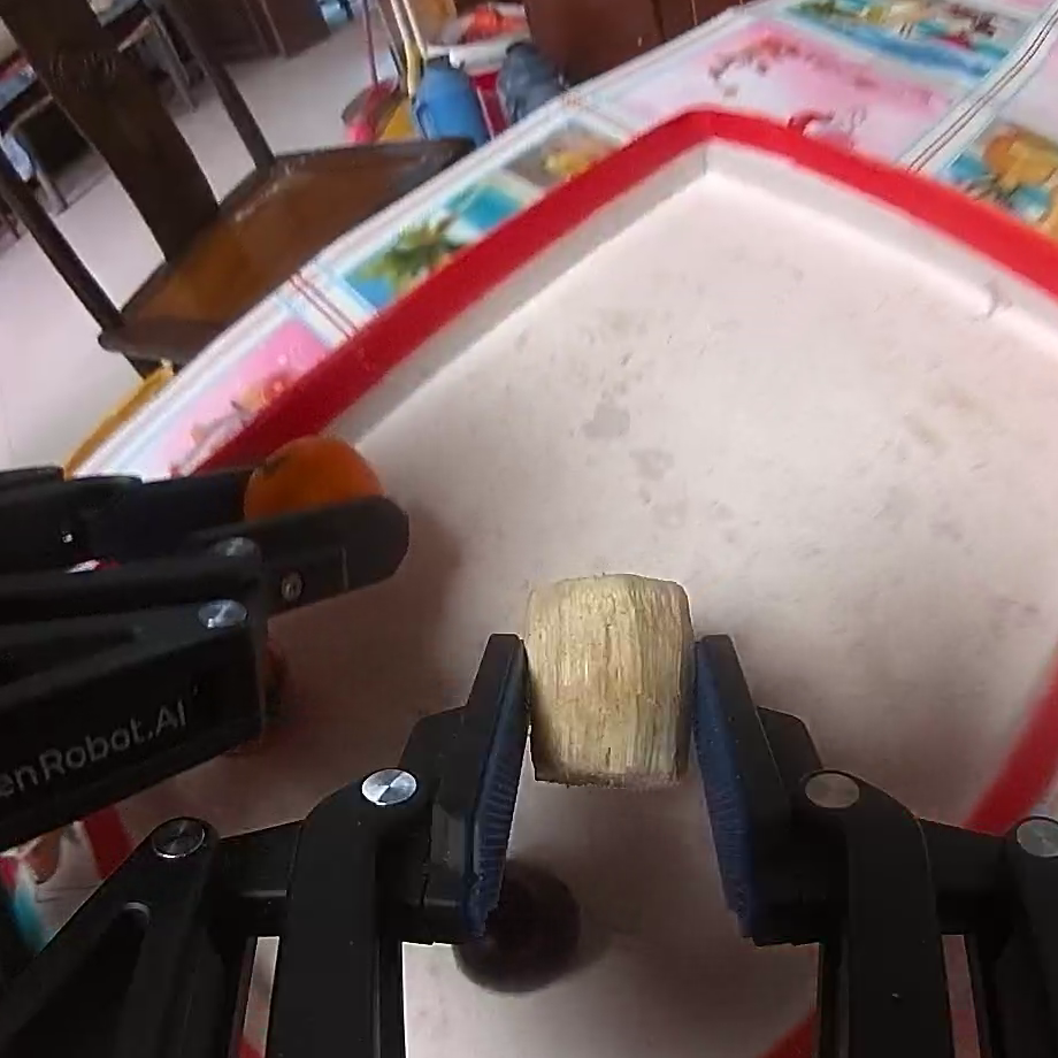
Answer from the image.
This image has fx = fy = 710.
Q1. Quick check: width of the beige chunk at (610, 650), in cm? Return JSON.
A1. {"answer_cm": 2.5}

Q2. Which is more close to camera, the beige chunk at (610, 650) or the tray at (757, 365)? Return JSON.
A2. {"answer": "beige chunk"}

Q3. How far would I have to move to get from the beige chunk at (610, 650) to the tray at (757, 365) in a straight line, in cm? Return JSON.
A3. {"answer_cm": 11.5}

